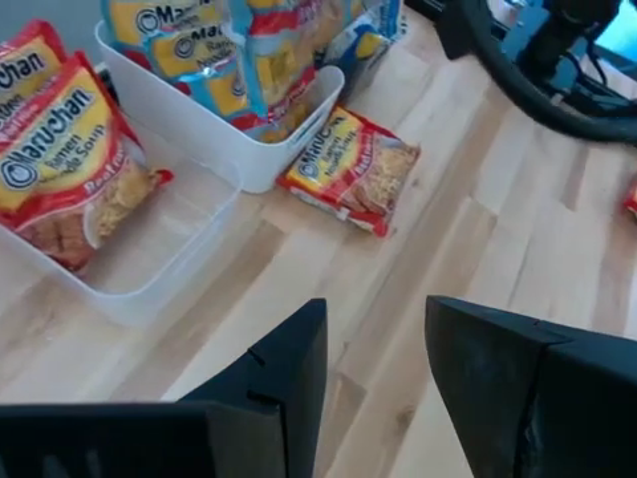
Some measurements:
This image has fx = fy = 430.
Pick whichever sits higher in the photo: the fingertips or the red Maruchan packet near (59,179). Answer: the red Maruchan packet near (59,179)
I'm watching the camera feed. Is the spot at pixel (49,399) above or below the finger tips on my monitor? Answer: below
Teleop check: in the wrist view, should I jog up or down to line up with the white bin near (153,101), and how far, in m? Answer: 0.045 meters up
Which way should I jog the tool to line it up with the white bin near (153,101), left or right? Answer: left
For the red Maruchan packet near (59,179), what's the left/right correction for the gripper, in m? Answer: 0.205 meters left
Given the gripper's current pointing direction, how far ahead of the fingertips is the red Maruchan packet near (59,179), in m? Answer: 0.198 meters
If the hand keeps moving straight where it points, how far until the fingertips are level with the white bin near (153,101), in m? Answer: 0.302 meters
